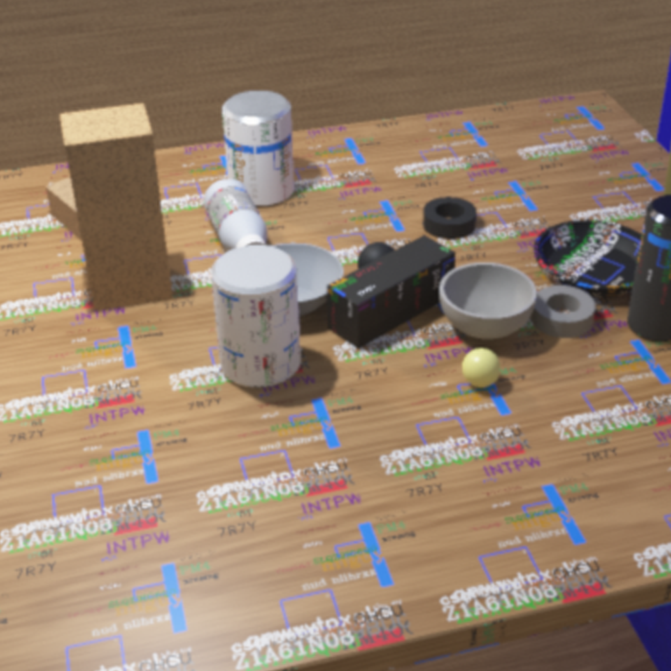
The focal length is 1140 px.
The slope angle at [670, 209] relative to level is 1°.
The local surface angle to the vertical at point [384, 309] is 0°.
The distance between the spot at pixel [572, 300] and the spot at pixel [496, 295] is 7 cm.
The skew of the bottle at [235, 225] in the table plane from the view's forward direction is 18°.
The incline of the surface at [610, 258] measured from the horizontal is 0°.
